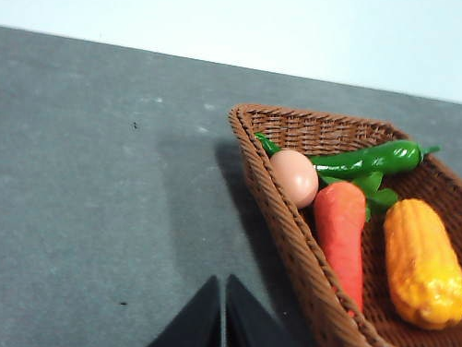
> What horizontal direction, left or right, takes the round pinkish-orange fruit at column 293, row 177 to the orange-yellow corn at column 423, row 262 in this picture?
right
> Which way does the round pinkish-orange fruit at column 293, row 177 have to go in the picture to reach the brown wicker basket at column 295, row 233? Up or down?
down
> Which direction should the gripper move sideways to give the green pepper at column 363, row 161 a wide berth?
left
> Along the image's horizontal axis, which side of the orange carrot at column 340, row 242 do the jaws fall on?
left
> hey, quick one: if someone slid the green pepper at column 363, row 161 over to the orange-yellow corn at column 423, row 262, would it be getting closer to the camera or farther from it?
closer
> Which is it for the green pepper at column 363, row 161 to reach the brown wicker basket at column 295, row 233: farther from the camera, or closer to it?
closer
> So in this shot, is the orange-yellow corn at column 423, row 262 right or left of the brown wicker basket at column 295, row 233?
right
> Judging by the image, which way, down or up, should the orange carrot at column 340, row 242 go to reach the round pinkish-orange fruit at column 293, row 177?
up
